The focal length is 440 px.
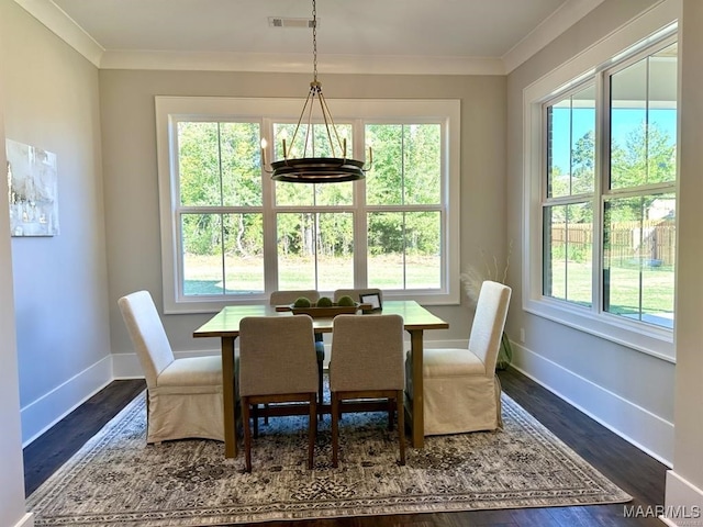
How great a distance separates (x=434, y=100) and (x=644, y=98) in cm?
192

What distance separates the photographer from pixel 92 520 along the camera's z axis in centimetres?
204

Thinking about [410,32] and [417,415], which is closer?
[417,415]

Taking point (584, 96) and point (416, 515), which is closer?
point (416, 515)

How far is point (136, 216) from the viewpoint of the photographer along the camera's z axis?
4.08 metres

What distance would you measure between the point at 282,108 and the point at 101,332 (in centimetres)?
263

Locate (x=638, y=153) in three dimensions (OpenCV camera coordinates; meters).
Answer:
(1.80, -0.69, 2.77)

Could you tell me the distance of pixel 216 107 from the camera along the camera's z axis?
13.3ft

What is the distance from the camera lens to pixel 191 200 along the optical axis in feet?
13.7

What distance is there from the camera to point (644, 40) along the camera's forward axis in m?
2.59

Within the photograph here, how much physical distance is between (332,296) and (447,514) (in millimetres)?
2510

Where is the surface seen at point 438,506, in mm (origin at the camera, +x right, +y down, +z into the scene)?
(416, 1159, 2102)

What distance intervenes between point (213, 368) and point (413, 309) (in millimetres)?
1423

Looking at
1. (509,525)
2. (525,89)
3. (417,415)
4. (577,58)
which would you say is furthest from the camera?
(525,89)

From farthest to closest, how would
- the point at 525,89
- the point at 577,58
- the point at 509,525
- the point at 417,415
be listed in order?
1. the point at 525,89
2. the point at 577,58
3. the point at 417,415
4. the point at 509,525

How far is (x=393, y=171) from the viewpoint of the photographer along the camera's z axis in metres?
4.36

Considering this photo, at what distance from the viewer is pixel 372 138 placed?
4.30 m

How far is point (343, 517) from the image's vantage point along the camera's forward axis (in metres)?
2.03

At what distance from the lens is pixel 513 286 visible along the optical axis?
168 inches

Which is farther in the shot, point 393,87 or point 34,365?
point 393,87

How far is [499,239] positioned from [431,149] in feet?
3.71

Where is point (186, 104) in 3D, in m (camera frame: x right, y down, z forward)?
(-1.51, -1.45, 4.03)

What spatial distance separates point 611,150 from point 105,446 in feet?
12.6
